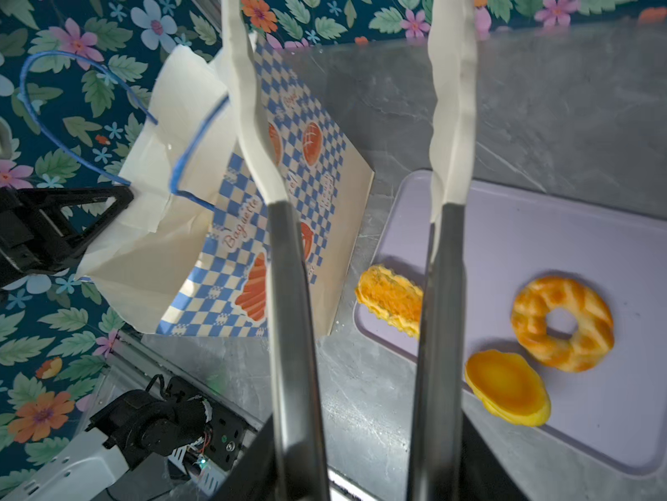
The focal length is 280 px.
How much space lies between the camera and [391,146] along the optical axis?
0.50m

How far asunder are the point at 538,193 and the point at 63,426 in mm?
992

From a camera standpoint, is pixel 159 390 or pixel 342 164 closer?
pixel 342 164

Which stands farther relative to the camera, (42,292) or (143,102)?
(143,102)

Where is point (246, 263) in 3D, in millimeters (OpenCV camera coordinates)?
(-78, 11, 272)

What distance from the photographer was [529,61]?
42.0cm

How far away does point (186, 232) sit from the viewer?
1.326 feet

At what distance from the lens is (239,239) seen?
0.26 meters

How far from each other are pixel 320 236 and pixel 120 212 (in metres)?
0.22

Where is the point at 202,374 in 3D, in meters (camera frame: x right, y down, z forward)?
(-0.242, 0.218, 0.569)

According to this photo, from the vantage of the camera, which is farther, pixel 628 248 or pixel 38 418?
pixel 38 418

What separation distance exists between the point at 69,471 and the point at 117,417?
6.2 cm

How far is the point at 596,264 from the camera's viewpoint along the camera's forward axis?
1.040ft

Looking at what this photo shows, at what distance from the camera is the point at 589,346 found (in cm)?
28.6

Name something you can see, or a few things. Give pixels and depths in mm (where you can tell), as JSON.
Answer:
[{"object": "lilac tray", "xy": [597, 234], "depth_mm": 324}, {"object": "tart", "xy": [506, 386], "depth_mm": 291}, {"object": "braided loaf", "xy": [389, 304], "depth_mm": 386}, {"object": "ring", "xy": [562, 322]}]

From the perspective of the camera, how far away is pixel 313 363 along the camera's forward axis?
0.07 meters

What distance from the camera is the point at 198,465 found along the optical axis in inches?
20.33

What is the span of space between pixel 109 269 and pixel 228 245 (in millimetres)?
167
